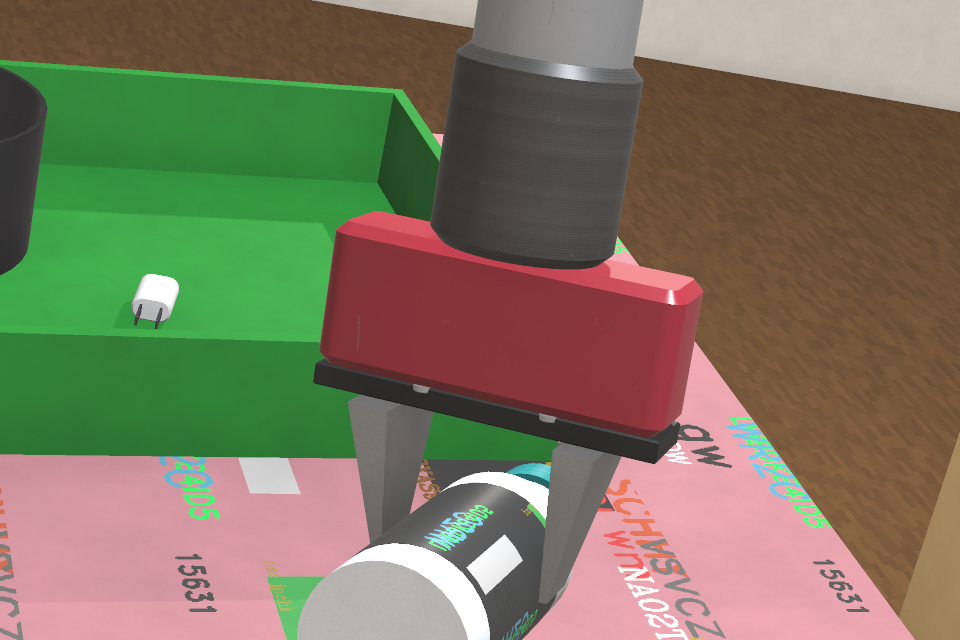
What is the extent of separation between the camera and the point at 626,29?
0.522m

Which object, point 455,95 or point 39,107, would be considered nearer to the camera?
point 455,95

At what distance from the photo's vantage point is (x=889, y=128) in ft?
16.001

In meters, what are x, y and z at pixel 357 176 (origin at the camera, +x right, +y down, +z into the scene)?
(-0.091, -0.106, 1.595)

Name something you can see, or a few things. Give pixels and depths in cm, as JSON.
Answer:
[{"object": "plug", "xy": [154, 298], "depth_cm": 132.9}]

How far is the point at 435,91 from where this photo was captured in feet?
14.856

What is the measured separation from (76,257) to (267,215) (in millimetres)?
165

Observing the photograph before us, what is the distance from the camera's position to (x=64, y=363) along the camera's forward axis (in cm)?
115.5

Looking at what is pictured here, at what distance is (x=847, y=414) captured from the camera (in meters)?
3.525

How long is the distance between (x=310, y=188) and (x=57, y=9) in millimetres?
3117

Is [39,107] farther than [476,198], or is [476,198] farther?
[39,107]

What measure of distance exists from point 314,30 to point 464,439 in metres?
3.565

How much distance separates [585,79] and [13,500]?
2.264 feet

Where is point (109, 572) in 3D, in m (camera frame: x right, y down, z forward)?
(-0.187, 0.128, 1.089)

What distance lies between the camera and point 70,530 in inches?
43.95

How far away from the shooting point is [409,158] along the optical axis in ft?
5.024

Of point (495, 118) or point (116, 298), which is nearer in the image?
point (495, 118)

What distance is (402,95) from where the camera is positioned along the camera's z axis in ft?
5.153
